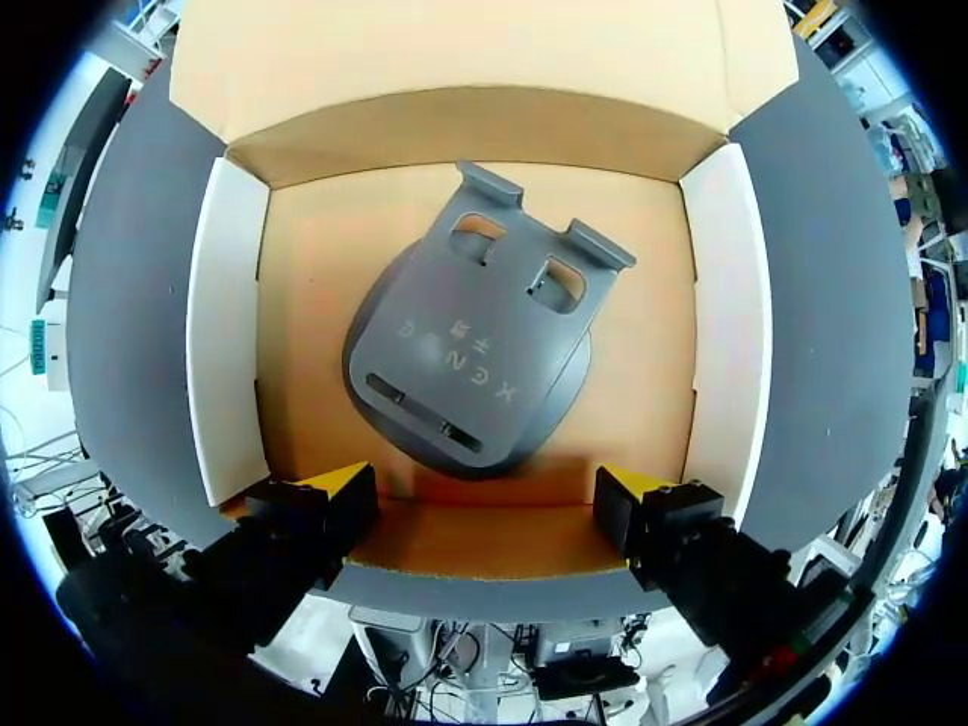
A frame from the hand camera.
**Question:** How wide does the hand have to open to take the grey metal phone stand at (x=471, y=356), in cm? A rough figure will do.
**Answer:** 8 centimeters

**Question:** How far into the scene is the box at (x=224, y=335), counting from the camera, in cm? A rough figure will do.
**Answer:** 9 centimeters

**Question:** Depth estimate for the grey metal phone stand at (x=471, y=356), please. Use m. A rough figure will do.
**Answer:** 0.09 meters

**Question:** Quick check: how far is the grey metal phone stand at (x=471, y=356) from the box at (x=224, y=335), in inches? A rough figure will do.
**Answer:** 4 inches

